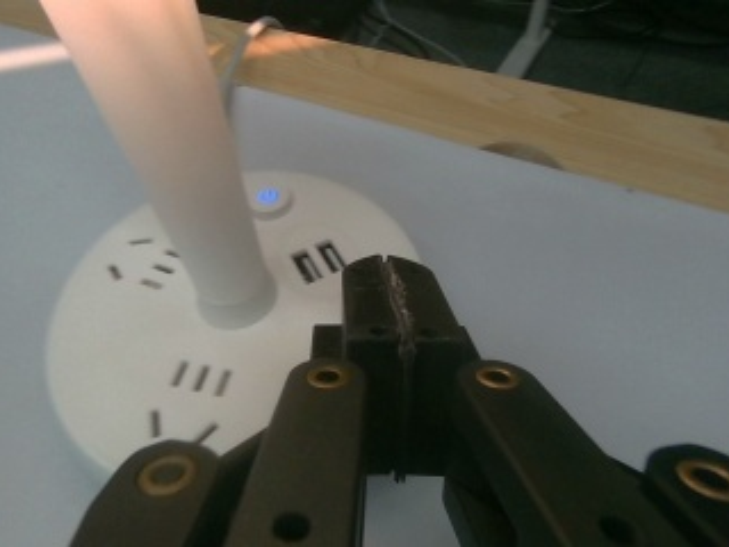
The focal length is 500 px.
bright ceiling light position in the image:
No bright ceiling light visible
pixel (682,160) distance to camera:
26.0 centimetres
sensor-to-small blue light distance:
16.9 centimetres
